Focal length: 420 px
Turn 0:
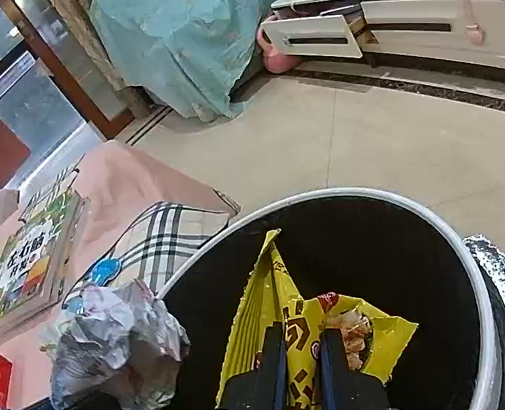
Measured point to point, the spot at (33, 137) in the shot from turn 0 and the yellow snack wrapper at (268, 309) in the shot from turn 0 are 4042 mm apart.
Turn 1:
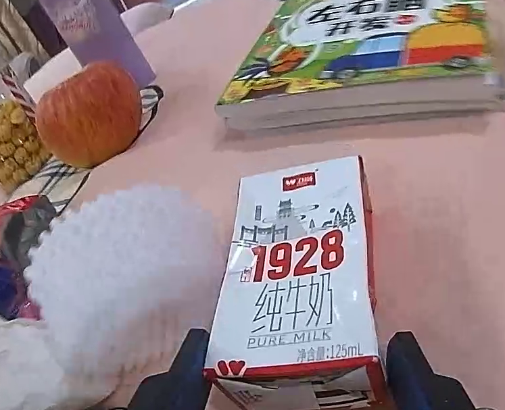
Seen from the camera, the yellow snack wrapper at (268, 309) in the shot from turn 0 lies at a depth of 133 mm.
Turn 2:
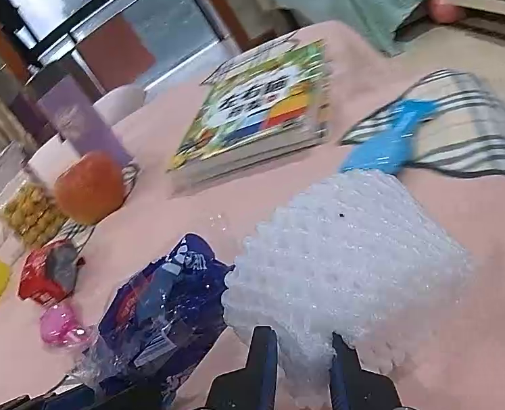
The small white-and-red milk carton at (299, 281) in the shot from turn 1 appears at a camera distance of 100 mm.
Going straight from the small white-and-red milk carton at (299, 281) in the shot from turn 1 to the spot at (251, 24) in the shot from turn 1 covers 378 mm.
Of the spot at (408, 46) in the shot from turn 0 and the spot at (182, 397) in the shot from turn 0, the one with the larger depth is the spot at (408, 46) in the shot from turn 0.
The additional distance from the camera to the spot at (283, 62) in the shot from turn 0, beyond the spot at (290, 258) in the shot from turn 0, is 1474 mm.
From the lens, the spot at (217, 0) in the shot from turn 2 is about 2461 mm away.
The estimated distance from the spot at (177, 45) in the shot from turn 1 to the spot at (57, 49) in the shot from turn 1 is 2393 mm.
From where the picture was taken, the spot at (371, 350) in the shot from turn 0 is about 125 mm away.
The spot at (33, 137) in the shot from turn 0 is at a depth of 3526 mm.
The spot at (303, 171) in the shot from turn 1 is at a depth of 134 mm.
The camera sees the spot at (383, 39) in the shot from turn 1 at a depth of 215 mm.
